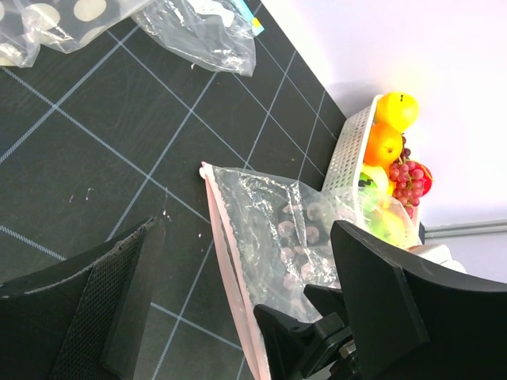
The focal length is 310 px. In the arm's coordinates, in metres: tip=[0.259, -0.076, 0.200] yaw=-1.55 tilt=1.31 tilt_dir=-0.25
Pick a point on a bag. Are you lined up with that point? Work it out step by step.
Bag: pixel (272, 222)
Where the gripper would land if lowered vertically: (99, 260)
Offset right in the image ≈ 0.215 m
Offset up in the image ≈ 0.067 m
Image right, in the arm's axes = (cos(yaw), sin(yaw)) = (cos(-1.55), sin(-1.55)) = (0.021, -1.000)
Image up, in the arm's axes = (-sin(yaw), cos(yaw)) = (1.000, 0.021)
Move = offset right × image right + offset up × image up = 0.215 × (0.021, -1.000) + 0.067 × (1.000, 0.021) = (0.072, -0.214) m
New position = tip + move = (0.259, -0.076) + (0.072, -0.214) = (0.331, -0.290) m
Length of the move = √(0.072² + (-0.214)²) = 0.226 m
Lined up (within 0.02 m)? 0.226 ≥ 0.02, so no
